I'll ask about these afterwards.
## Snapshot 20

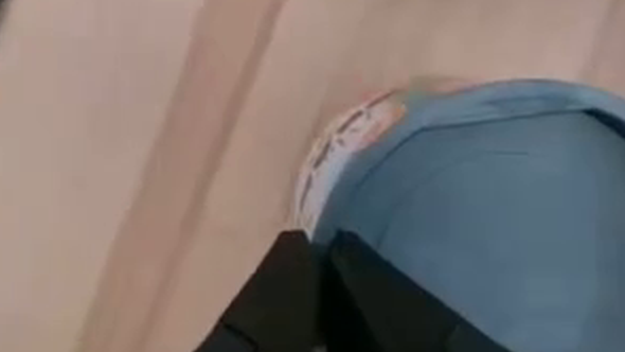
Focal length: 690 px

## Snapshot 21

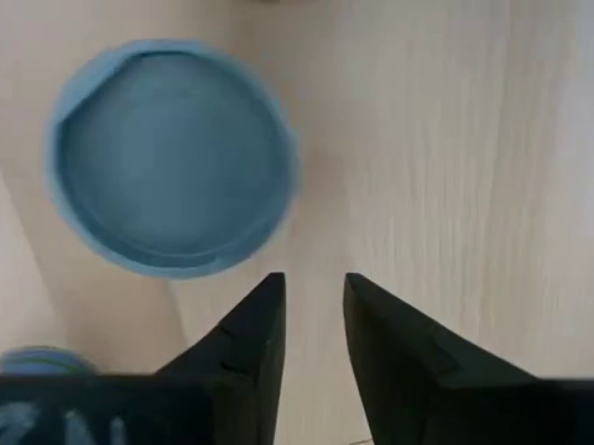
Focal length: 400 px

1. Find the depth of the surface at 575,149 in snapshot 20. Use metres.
Its depth is about 0.124 metres.
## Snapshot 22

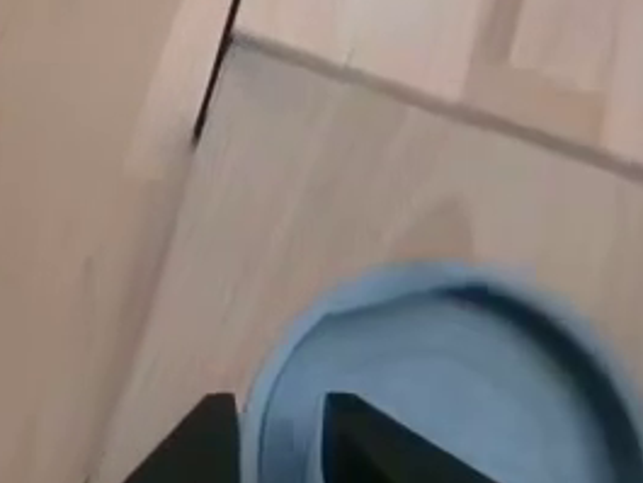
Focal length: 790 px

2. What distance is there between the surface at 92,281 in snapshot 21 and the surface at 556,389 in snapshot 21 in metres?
My estimate is 0.200 metres.
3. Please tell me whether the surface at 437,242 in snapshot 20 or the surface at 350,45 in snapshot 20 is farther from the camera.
The surface at 350,45 in snapshot 20 is further.
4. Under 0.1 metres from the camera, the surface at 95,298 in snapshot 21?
No
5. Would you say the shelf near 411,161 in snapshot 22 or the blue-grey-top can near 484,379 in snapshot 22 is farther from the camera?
I think the shelf.
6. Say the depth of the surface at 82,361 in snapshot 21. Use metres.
About 0.203 metres from the camera.
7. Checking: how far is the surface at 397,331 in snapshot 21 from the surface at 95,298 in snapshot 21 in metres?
approx 0.174 metres
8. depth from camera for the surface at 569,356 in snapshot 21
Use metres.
It's 0.203 metres away.
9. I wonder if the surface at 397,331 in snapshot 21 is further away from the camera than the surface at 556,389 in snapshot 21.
Yes
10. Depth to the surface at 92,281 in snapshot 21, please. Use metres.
That's 0.194 metres.
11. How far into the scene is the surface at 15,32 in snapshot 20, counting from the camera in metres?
Roughly 0.233 metres.
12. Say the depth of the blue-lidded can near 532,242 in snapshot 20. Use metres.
Estimated at 0.124 metres.
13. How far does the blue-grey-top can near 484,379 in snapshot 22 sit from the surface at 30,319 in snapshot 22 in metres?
I get 0.131 metres.
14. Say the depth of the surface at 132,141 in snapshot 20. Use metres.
Roughly 0.232 metres from the viewpoint.
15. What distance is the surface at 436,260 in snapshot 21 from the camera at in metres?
About 0.170 metres from the camera.
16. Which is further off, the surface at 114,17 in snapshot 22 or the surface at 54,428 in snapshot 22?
The surface at 114,17 in snapshot 22 is the farther one.
